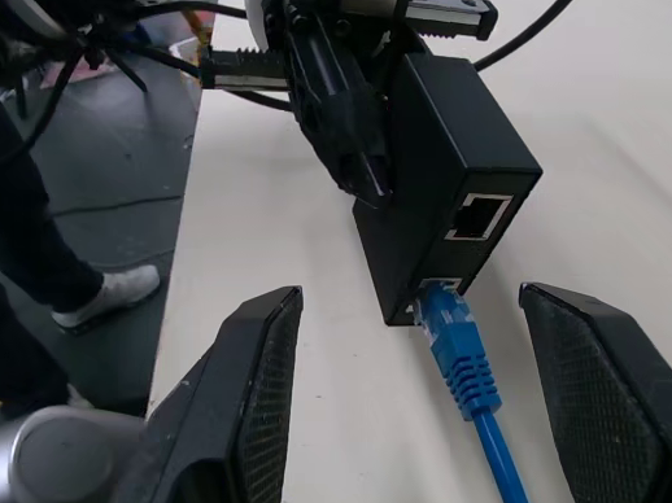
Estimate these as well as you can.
- farther from viewpoint the point at 533,315 vs the point at 612,186: The point at 612,186.
- the point at 304,224 distance to camera: 0.259 m.
- the point at 322,91 distance to camera: 0.149 m.
- the point at 500,193 ↔ the point at 319,117 distance: 0.058 m.
